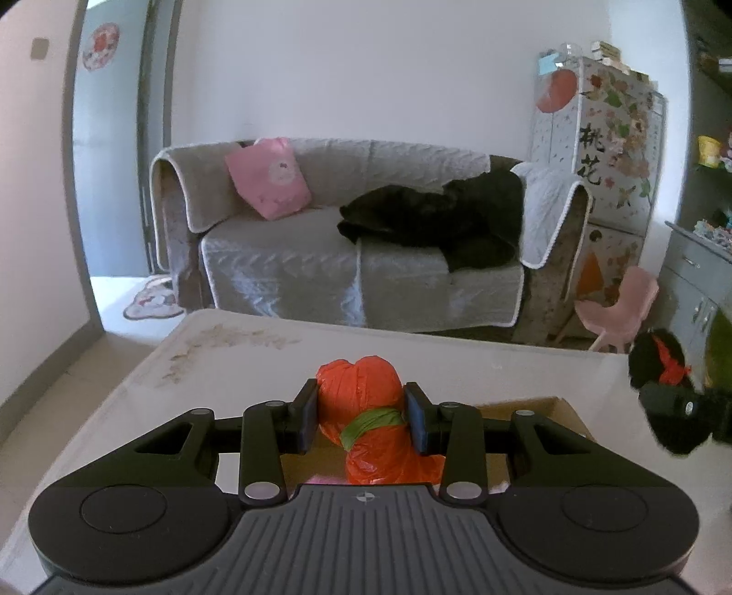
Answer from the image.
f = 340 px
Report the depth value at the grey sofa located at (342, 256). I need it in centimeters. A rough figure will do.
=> Roughly 116 centimeters.
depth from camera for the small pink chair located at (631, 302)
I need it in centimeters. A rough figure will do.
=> The camera is 113 centimeters from the small pink chair located at (631, 302).
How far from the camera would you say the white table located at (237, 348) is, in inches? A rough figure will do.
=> Around 20 inches.
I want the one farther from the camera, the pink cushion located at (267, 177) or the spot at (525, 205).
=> The pink cushion located at (267, 177) is further.
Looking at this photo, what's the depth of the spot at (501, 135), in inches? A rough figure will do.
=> It's about 60 inches away.
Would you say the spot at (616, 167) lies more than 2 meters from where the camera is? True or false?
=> false
